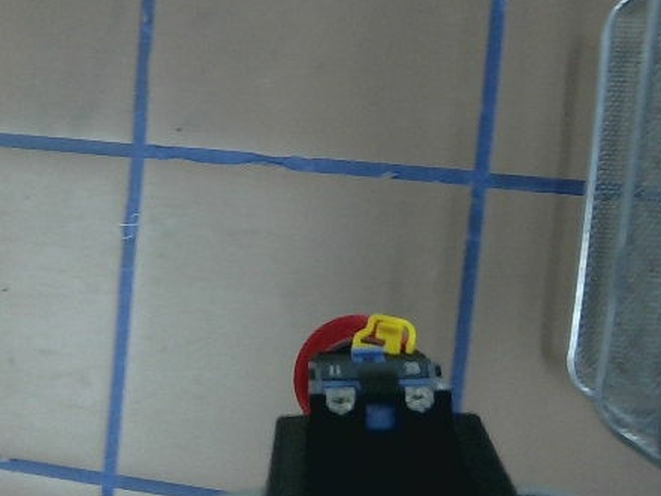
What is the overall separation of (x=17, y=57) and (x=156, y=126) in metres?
0.117

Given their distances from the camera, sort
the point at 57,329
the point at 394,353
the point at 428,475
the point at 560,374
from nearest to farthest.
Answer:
1. the point at 428,475
2. the point at 394,353
3. the point at 560,374
4. the point at 57,329

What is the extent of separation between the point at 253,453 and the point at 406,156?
23.5cm

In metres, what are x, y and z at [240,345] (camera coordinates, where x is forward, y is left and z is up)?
(0.495, 0.064, -0.069)

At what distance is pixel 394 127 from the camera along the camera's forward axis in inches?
18.31

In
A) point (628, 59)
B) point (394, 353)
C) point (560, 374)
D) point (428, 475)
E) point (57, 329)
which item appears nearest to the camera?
point (428, 475)

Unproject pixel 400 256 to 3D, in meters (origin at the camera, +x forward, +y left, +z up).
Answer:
(0.473, -0.047, -0.005)

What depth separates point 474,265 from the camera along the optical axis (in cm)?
46.7

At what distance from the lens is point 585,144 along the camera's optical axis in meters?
0.449

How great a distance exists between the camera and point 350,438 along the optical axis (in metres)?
0.144

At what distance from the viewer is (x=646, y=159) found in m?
0.436

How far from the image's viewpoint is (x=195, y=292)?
19.50 inches

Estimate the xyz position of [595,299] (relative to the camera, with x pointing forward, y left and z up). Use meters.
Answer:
(0.449, -0.170, -0.033)

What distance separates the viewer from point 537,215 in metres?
0.458

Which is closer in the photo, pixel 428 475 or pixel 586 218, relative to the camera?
pixel 428 475

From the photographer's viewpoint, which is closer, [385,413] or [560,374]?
[385,413]

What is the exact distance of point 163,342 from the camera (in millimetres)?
502

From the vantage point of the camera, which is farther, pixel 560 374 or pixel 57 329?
pixel 57 329

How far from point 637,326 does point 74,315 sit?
387 millimetres

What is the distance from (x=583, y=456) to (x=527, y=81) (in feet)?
0.823

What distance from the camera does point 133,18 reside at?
1.580 feet

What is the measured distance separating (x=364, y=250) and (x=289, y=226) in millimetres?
54

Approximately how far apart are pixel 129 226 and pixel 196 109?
97 millimetres
